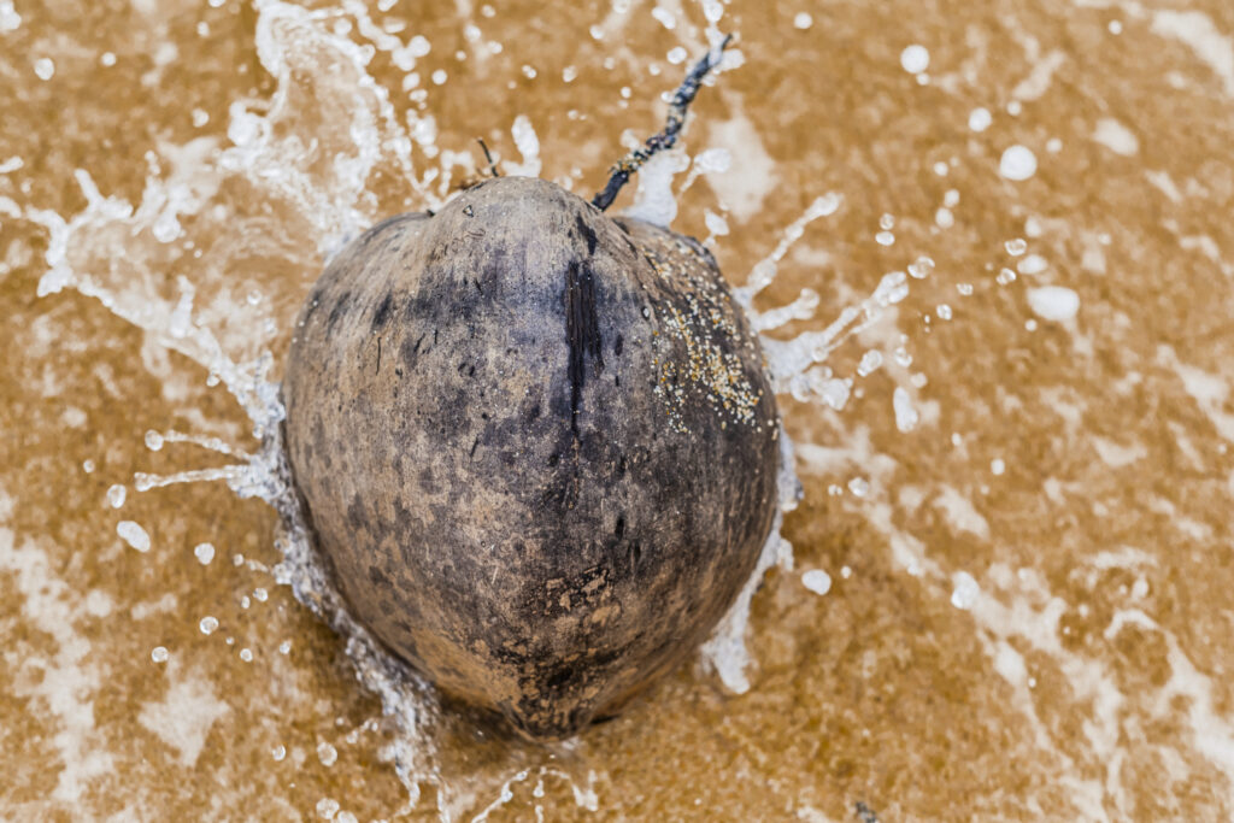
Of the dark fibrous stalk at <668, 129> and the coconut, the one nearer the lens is the coconut.
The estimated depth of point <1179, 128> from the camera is 31.2 inches.
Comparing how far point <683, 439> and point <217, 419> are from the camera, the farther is point <217, 419>.
